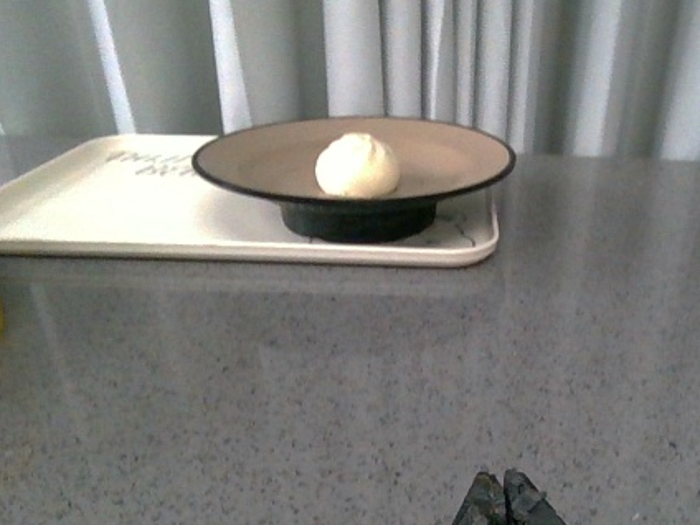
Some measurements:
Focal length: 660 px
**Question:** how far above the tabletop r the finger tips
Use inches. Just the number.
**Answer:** 4

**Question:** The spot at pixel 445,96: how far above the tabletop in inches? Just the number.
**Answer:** 2

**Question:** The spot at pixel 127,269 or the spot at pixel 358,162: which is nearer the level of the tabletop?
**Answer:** spot at pixel 127,269

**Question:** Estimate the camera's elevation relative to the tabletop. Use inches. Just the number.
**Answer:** 7

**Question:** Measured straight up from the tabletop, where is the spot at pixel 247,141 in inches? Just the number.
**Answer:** 2

